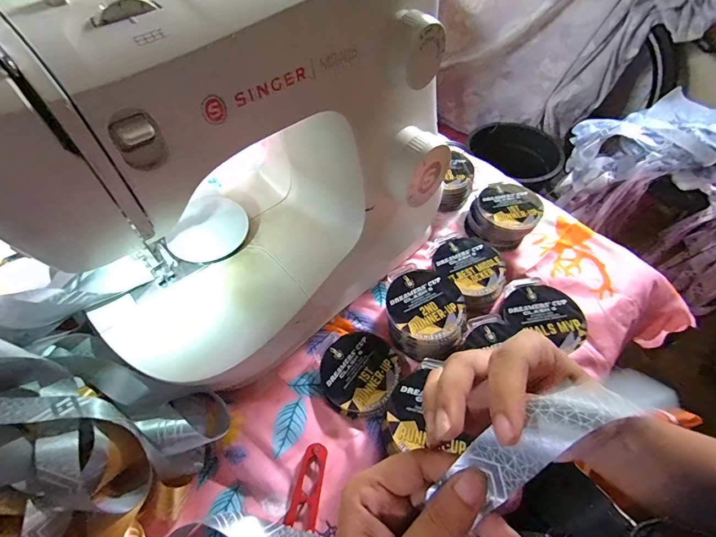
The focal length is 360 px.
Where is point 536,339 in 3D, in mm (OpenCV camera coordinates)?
(99, 39, 201)

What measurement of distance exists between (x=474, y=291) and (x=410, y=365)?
9.8cm

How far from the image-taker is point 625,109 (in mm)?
1242

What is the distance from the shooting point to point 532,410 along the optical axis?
16.2 centimetres

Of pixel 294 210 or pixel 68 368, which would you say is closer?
pixel 68 368

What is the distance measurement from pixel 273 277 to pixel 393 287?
11.6 centimetres

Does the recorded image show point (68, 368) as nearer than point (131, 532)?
No

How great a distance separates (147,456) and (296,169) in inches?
10.43

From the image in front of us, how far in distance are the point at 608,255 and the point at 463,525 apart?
0.388 meters

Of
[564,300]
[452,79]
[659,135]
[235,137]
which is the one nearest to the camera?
[235,137]

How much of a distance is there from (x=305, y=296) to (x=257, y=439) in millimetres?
126

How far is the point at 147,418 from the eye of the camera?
0.926 feet

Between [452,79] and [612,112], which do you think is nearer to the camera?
[612,112]

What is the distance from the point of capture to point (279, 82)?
0.723 ft

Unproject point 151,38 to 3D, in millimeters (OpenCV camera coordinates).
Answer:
(-99, -111, 175)

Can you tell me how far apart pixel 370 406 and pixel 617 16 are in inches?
55.25

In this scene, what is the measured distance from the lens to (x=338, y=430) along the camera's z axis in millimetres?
322

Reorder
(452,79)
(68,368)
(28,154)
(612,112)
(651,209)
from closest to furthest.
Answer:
(28,154) → (68,368) → (651,209) → (612,112) → (452,79)

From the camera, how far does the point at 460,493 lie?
168mm

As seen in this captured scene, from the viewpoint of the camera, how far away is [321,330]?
0.377m

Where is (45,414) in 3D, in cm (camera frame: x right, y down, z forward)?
(-21.9, 10.2, 25.5)

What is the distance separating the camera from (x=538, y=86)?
131.4cm

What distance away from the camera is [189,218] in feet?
1.135
